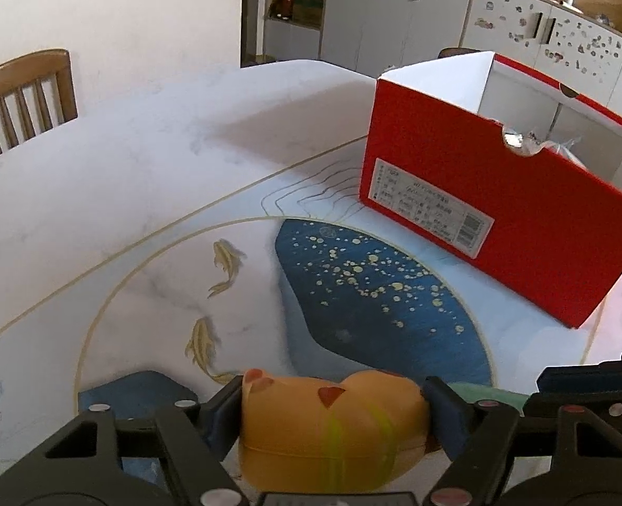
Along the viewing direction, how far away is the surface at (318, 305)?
~24.3 centimeters
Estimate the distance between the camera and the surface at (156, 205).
~30.7 centimeters
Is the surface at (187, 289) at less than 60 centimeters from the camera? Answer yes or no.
Yes
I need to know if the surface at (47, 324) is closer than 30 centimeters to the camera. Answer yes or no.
Yes
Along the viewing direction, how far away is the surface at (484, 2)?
~154.6 centimeters
